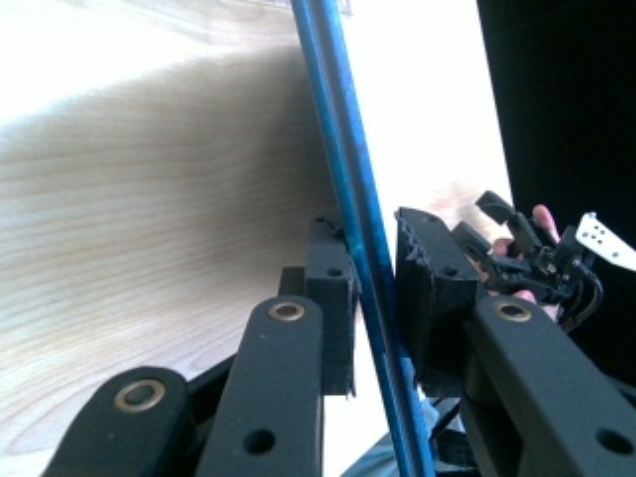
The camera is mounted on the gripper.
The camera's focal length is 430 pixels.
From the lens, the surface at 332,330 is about 84 millimetres away.
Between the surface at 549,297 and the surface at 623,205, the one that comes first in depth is the surface at 549,297.
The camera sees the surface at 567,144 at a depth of 1193 millimetres.
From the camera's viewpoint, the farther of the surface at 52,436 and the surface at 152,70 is the surface at 152,70.
